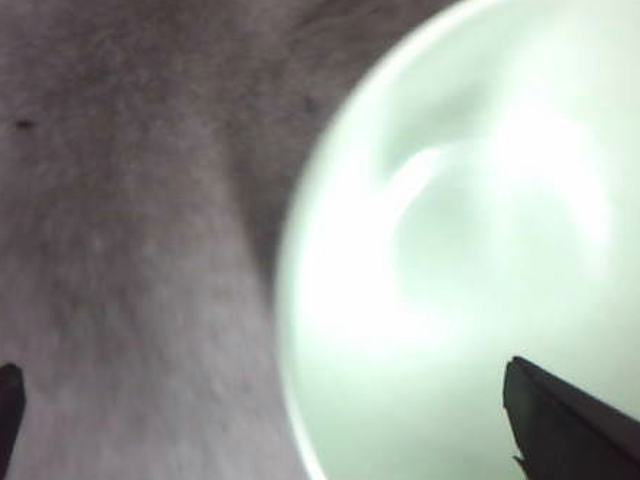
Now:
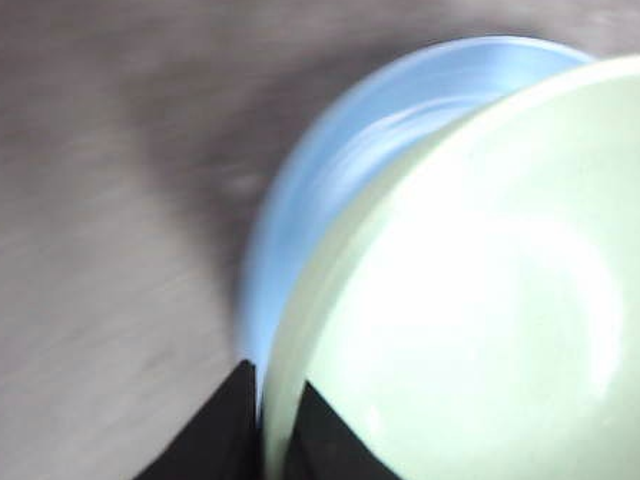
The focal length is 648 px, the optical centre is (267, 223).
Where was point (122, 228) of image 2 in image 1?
out of view
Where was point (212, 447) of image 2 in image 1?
on the gripper
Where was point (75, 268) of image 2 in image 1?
out of view
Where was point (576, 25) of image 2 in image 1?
out of view
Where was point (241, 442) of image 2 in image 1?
on the gripper
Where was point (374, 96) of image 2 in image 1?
out of view
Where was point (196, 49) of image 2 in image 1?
out of view
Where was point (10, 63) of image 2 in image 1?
out of view
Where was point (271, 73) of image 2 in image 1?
out of view
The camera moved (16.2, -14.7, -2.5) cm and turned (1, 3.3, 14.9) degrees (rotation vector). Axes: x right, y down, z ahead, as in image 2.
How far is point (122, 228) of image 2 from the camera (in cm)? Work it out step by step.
In image 1: out of view, so can't triangulate
Estimated depth ≈ 22.9 cm
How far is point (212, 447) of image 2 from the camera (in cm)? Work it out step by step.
In image 1: it moves with the camera, so can't triangulate
Estimated depth ≈ 8.9 cm
